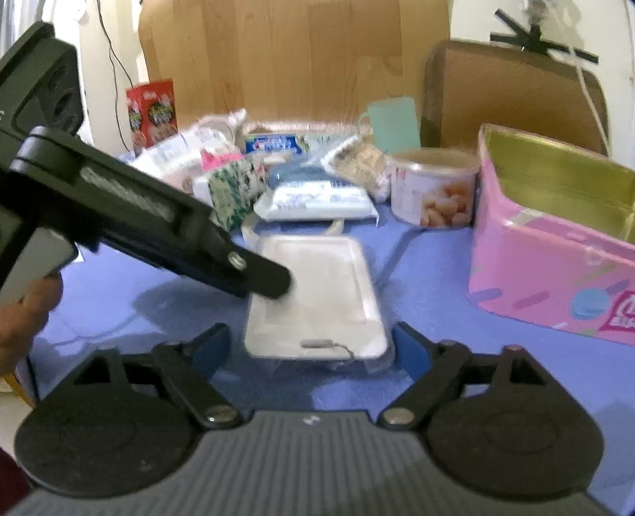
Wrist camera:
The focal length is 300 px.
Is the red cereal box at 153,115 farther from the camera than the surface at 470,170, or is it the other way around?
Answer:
It would be the red cereal box at 153,115.
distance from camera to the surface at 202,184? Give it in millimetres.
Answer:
It's 230 millimetres away.
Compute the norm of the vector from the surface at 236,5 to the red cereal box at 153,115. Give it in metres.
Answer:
Close to 0.308 metres.
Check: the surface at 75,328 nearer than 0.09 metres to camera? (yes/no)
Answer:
no
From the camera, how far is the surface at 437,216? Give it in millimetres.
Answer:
It's 235 millimetres away.
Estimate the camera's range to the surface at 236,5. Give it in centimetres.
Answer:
46.3 centimetres.
